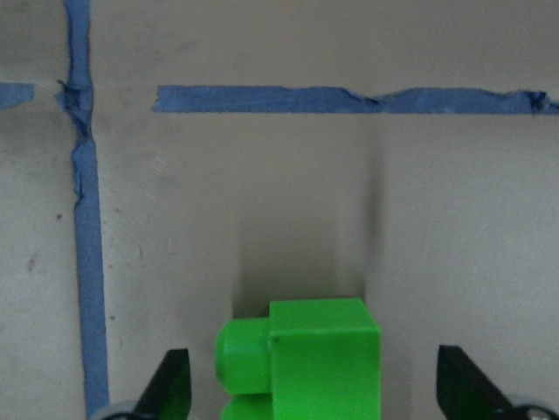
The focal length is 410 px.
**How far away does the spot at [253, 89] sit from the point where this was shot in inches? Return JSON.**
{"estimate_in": 6.3}

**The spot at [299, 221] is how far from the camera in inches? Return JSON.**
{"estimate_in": 6.5}

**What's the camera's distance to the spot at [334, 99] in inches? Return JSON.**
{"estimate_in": 6.3}

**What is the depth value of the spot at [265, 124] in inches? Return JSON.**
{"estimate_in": 6.3}

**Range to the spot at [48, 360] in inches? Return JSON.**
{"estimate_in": 6.7}

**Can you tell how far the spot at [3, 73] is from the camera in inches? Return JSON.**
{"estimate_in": 6.1}

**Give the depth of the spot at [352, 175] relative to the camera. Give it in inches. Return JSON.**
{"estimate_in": 6.5}

